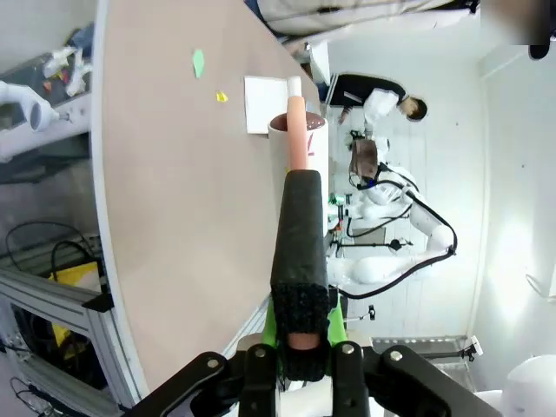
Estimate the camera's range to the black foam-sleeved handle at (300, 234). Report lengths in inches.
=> Roughly 4.6 inches.
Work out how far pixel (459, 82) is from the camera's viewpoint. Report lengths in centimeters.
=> Roughly 337.6 centimeters.
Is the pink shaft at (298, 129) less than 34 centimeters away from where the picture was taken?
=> Yes.
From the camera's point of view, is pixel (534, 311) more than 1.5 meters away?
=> Yes.
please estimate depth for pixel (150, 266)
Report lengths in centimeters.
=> Roughly 30.6 centimeters.
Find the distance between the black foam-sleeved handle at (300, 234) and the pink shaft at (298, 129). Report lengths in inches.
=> Roughly 2.8 inches.
